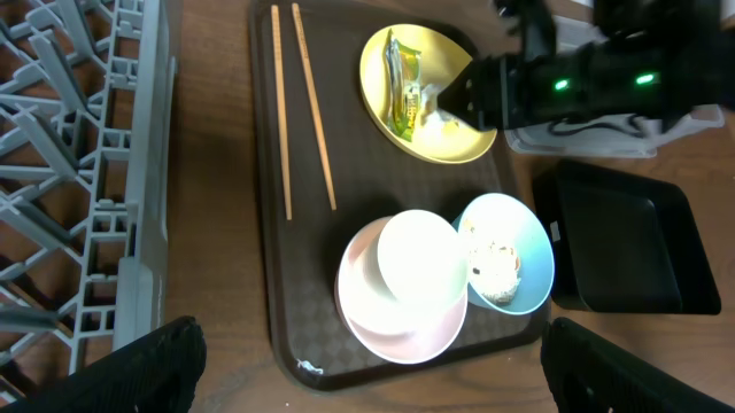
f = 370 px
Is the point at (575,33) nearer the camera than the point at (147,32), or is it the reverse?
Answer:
Of the point at (147,32) and the point at (575,33), the one nearer the lens is the point at (147,32).
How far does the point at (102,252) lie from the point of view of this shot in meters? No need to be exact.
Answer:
By my estimate, the point at (102,252) is 0.26 m from the camera.
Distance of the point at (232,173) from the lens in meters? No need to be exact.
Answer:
By my estimate, the point at (232,173) is 0.33 m from the camera.
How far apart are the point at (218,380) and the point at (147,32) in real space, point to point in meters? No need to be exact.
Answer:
Measured in 3D, the distance from the point at (218,380) to the point at (147,32) is 0.25 m.
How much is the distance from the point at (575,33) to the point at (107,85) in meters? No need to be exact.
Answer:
Straight-line distance, the point at (575,33) to the point at (107,85): 0.52 m.
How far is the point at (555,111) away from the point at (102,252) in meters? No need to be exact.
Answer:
The point at (555,111) and the point at (102,252) are 0.37 m apart.
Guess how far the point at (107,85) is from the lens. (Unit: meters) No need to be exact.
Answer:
From where the picture was taken, the point at (107,85) is about 0.29 m away.
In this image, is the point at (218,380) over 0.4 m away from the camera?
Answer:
nope
